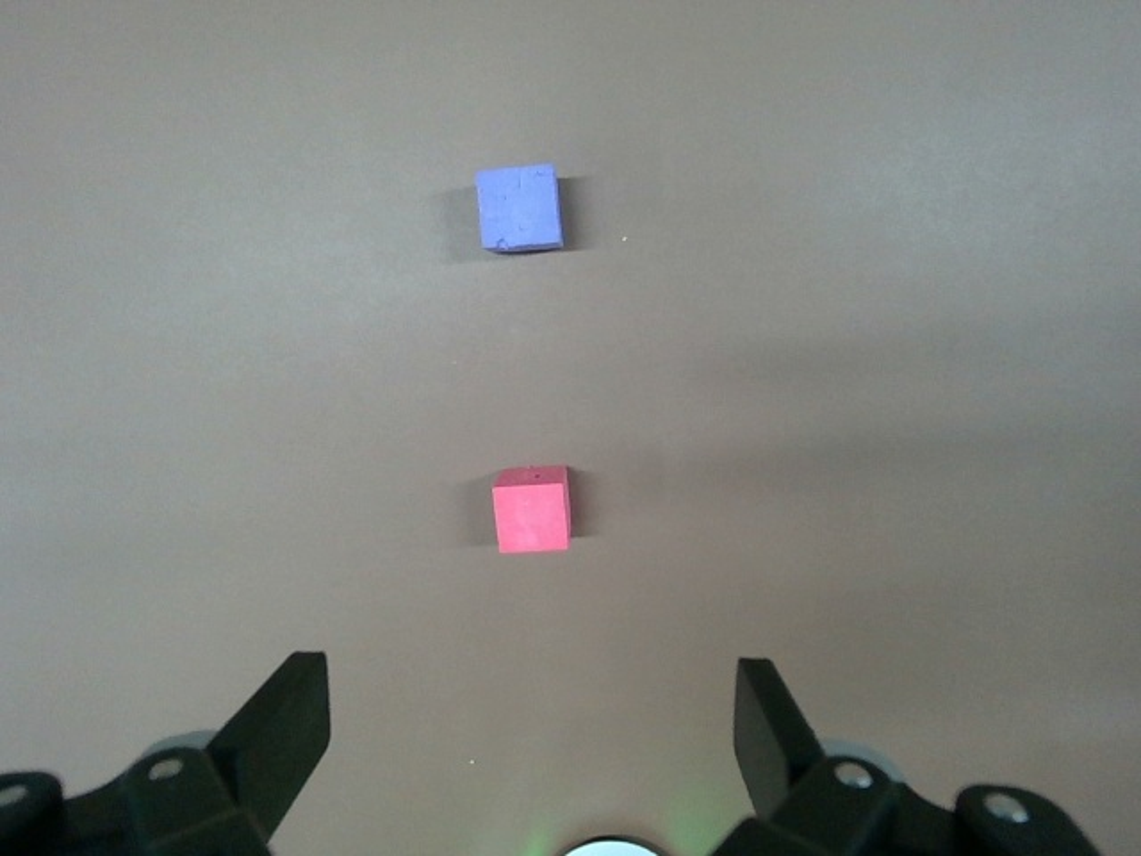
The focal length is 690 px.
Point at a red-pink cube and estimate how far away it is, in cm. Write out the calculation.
Position in the image: (528, 494)
Opposite edges: (529, 468), (533, 552)
Size in pixels = sqrt((533 - 529)**2 + (552 - 468)**2) = 84 px
Physical size ~ 7.3 cm
Distance from the camera = focal length * physical size / size in pixels = 690 * 7.3 / 84 = 60.0 cm
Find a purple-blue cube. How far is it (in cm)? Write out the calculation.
Position in the image: (521, 222)
Opposite edges: (515, 166), (523, 249)
Size in pixels = sqrt((523 - 515)**2 + (249 - 166)**2) = 83 px
Physical size ~ 6.2 cm
Distance from the camera = focal length * physical size / size in pixels = 690 * 6.2 / 83 = 51.5 cm
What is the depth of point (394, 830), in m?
0.719
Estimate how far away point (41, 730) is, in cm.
70.4
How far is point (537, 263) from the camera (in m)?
0.599
